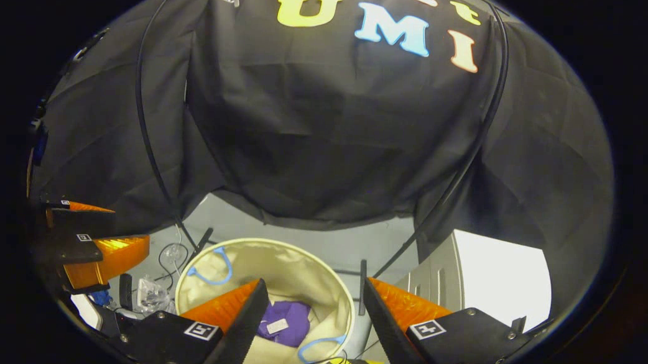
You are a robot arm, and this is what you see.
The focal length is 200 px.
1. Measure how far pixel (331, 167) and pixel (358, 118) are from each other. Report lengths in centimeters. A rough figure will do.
27
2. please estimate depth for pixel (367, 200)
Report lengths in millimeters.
1022
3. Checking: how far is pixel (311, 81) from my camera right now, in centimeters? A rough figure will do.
67
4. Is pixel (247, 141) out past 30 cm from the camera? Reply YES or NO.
YES
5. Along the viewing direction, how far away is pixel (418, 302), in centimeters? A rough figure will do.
9
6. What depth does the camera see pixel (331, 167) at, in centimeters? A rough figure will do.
88
